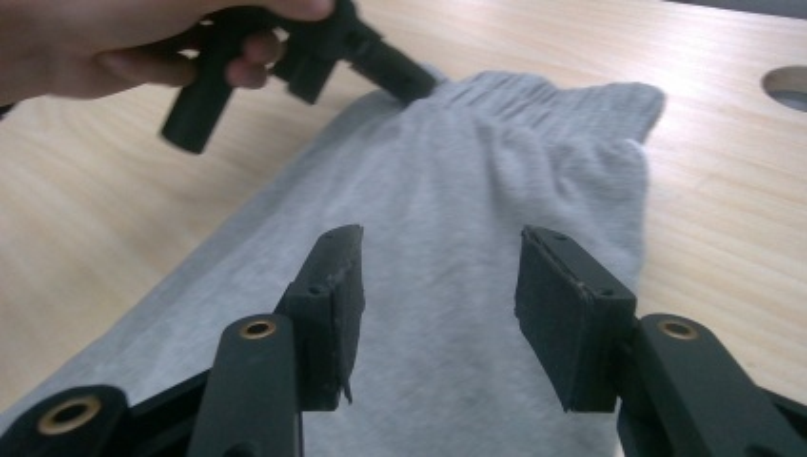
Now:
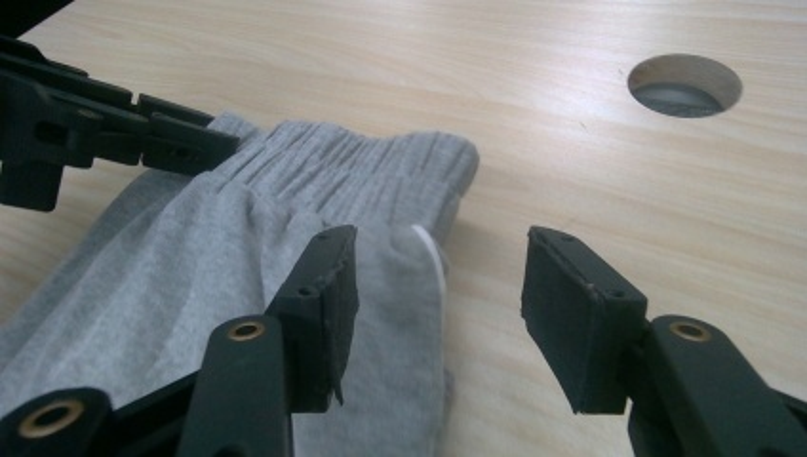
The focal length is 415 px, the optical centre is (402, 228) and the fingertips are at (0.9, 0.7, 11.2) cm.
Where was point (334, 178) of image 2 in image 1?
[539, 111]
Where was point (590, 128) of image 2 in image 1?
[729, 114]
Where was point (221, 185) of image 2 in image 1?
[447, 106]
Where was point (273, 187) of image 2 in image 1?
[492, 111]
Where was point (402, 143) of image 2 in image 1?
[605, 89]
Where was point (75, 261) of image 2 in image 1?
[308, 155]
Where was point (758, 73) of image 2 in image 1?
out of view
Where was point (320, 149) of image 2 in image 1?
[527, 90]
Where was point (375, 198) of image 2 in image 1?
[584, 124]
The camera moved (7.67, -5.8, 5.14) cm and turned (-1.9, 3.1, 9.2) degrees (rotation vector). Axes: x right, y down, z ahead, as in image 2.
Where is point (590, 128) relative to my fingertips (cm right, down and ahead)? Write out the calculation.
In image 1: (729, 114)
Lens distortion: small
With the camera's turn undone = (729, 114) rotated by (1.9, -3.1, -9.2) degrees = (675, 56)
Shift in x = 675 - 590 = 85 px
Pixels from centre = 675 - 402 = 273 px
Depth = (focal length * move right - pixels from centre * move ahead) / shift = (415 * 7.67 - 273 * 5.14) / 85 = (3183.05 - 1403.22) / 85 = 1779.83 / 85 = 20.9 cm
Right of the camera = (x - centre x) * depth / focal length = (590 - 402) * 20.9 / 415 = 9.5 cm
Down from the camera = (y - centre y) * depth / focal length = (128 - 228) * 20.9 / 415 = -5.0 cm
Offset = (right, down, depth) - fingertips = (9.5, -5.0, 20.9) - (0.9, 0.7, 11.2) = (8.6, -5.7, 9.7) cm
Would the fingertips close on that exact spot? no
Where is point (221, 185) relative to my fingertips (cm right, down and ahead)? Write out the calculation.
In image 1: (447, 106)
Lens distortion: small
With the camera's turn undone = (447, 106) rotated by (1.9, -3.1, -9.2) degrees = (404, 87)
Shift in x = 404 - 221 = 183 px
Pixels from centre = 404 - 402 = 2 px
Depth = (focal length * move right - pixels from centre * move ahead) / shift = (415 * 7.67 - 2 * 5.14) / 183 = (3183.05 - 10.28) / 183 = 3172.77 / 183 = 17.3 cm
Right of the camera = (x - centre x) * depth / focal length = (221 - 402) * 17.3 / 415 = -7.5 cm
Down from the camera = (y - centre y) * depth / focal length = (185 - 228) * 17.3 / 415 = -1.8 cm
Offset = (right, down, depth) - fingertips = (-7.5, -1.8, 17.3) - (0.9, 0.7, 11.2) = (-8.4, -2.5, 6.1) cm
Would the fingertips close on that exact spot? no
